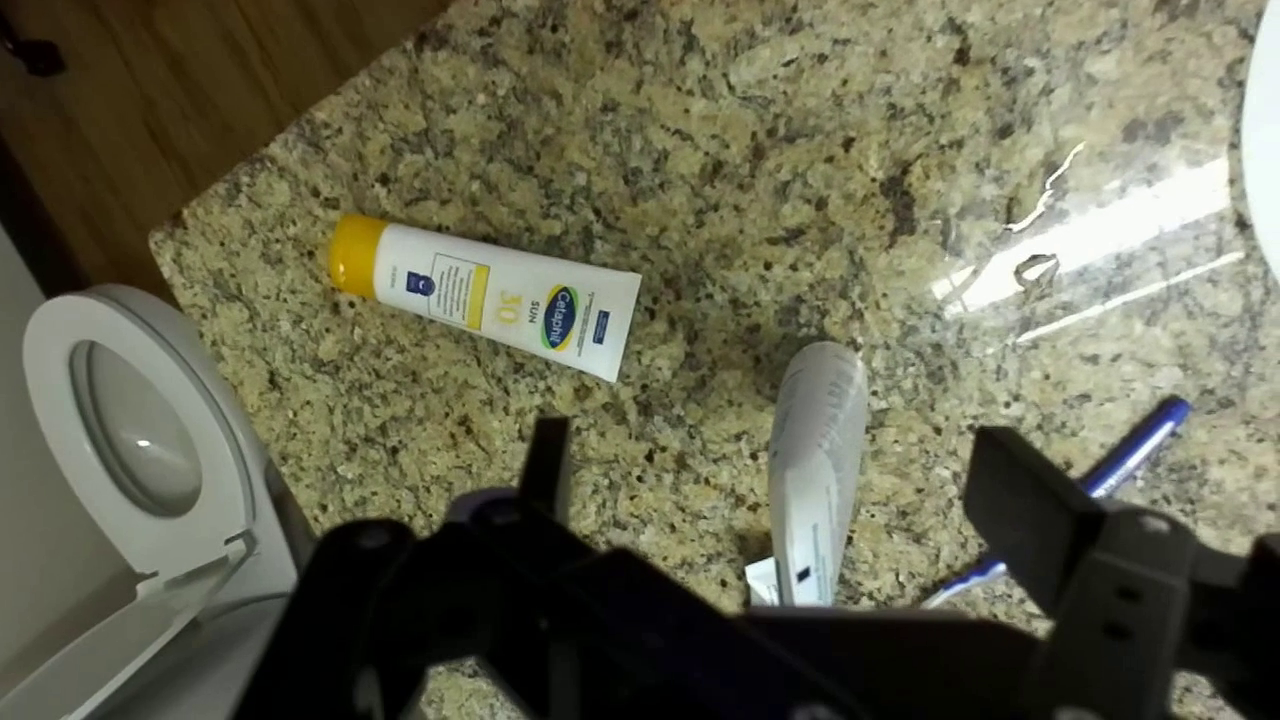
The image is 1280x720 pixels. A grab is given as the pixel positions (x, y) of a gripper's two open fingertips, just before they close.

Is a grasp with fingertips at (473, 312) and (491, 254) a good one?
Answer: No

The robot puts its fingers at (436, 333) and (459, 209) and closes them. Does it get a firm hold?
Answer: Yes

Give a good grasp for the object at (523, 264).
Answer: [[473, 344], [502, 222]]

